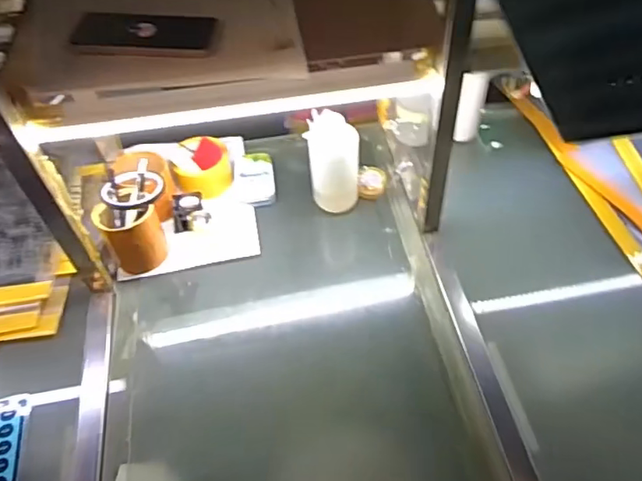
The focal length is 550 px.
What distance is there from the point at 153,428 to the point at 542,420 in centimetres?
53.2

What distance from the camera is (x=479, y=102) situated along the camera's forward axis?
3.186 feet

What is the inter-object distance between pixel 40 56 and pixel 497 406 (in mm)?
704

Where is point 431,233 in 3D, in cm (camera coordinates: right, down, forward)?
(18.3, -1.2, 89.3)

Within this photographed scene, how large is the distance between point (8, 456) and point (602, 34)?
79.8 cm

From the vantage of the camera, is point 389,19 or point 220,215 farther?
point 220,215

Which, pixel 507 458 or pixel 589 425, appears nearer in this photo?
pixel 507 458

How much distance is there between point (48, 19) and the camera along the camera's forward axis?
695mm

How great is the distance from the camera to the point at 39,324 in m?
0.822

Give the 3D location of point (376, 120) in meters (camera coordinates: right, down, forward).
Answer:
(0.114, -0.245, 1.106)

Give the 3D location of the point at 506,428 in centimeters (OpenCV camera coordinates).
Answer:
(23.2, 23.6, 67.0)

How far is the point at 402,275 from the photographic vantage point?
0.849 metres

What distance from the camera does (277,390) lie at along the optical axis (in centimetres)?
75.4

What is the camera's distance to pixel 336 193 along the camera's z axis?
88.5cm

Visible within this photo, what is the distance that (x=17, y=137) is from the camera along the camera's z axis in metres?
0.624

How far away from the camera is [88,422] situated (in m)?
0.724

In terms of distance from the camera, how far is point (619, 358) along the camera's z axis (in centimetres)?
79.3

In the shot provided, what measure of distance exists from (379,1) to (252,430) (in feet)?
2.122

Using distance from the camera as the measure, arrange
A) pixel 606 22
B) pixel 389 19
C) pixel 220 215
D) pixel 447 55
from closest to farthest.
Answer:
1. pixel 606 22
2. pixel 447 55
3. pixel 389 19
4. pixel 220 215

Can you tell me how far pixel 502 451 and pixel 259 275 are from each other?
436 millimetres

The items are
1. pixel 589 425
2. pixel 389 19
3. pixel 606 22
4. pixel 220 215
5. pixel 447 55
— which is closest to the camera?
pixel 606 22

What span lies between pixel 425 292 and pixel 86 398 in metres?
0.490
